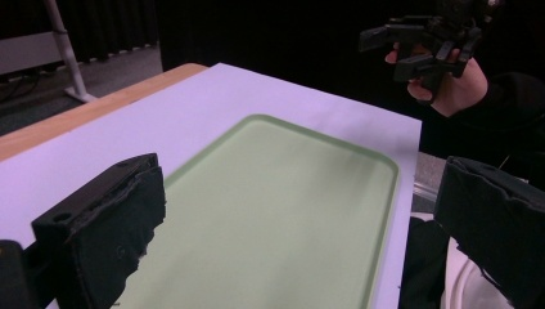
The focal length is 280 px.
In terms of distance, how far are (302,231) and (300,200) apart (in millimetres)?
49

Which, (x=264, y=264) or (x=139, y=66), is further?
(x=139, y=66)

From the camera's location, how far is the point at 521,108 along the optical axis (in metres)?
0.38

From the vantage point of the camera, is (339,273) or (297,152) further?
(297,152)

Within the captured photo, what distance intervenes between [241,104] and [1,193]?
0.37m

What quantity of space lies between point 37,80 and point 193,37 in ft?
4.73

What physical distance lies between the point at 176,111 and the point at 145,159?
18.18 inches

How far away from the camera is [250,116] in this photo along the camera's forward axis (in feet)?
1.64

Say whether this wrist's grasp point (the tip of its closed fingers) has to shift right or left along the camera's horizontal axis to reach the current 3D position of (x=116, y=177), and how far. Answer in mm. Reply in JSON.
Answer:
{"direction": "left", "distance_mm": 50}

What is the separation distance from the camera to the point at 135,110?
503 mm

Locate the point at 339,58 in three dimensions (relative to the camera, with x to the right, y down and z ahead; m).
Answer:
(0.212, -0.304, 0.879)

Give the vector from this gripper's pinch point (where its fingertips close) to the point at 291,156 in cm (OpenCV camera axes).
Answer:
(1.9, -0.5, 32.4)

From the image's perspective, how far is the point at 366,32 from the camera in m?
0.36

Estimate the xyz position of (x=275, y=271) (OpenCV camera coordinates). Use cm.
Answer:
(0.3, 11.7, 28.2)

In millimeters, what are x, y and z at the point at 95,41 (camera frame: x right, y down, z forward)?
(-1415, -902, 2212)

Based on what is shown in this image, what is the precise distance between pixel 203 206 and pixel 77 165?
190 millimetres

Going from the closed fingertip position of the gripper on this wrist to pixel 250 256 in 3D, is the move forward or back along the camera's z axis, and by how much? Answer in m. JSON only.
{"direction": "forward", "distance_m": 0.177}

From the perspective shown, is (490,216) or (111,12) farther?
(111,12)

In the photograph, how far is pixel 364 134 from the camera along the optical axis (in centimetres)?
51.3

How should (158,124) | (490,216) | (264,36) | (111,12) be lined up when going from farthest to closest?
(111,12) → (264,36) → (158,124) → (490,216)

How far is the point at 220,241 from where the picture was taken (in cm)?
30.2

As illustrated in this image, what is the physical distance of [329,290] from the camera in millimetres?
271

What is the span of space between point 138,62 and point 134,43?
33.2 cm

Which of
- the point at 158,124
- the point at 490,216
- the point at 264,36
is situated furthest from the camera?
the point at 264,36

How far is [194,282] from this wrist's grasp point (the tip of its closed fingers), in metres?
0.20

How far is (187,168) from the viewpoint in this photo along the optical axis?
0.38 meters

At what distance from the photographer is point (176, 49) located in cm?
145.0
